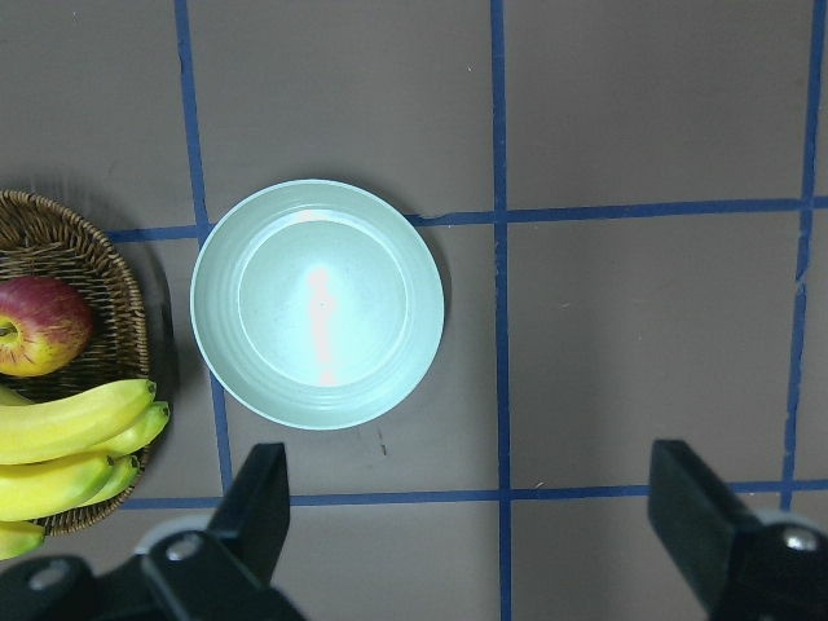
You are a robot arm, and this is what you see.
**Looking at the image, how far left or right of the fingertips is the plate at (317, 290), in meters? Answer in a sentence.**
The lateral offset of the plate at (317, 290) from the gripper fingertips is 0.105m to the left.

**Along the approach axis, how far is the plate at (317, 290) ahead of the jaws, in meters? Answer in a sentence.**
The axial distance from the jaws to the plate at (317, 290) is 0.328m.

